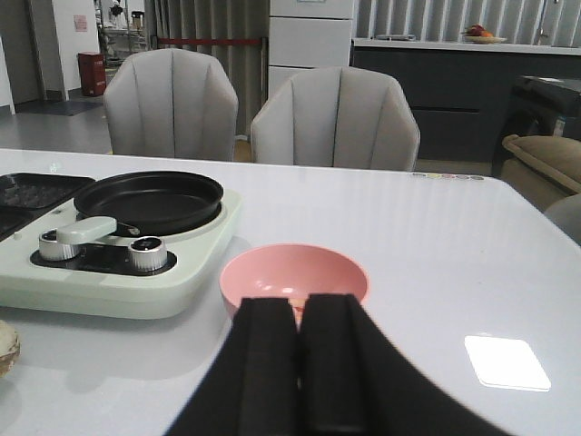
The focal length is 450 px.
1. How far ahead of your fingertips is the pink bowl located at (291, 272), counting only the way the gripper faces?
That'd be 29.2 cm.
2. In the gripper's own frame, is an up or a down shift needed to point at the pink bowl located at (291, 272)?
You'd move down.
